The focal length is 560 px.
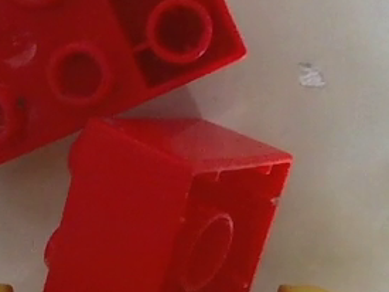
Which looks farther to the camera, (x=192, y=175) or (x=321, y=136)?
(x=321, y=136)

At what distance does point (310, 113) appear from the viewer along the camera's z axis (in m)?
0.104

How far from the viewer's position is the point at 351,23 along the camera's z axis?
0.100 m

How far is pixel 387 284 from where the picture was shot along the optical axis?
4.37 inches

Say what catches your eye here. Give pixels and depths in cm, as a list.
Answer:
- tilted red lego [157,283]: 7.1 cm

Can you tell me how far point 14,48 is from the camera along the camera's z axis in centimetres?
8.0

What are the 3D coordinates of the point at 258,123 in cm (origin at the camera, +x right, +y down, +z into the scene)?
(1.2, -0.4, 10.4)

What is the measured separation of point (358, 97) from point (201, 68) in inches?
1.40

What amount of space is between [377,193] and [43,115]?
2.47 inches

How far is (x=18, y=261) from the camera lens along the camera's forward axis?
111 millimetres

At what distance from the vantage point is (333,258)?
11.0 cm

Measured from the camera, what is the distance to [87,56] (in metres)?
0.081

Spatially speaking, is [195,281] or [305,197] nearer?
[195,281]

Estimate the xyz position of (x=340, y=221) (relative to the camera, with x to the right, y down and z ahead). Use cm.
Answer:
(2.7, 1.4, 10.8)

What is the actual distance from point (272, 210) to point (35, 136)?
0.131 ft

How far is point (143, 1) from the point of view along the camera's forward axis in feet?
0.265

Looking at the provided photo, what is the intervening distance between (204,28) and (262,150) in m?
0.024
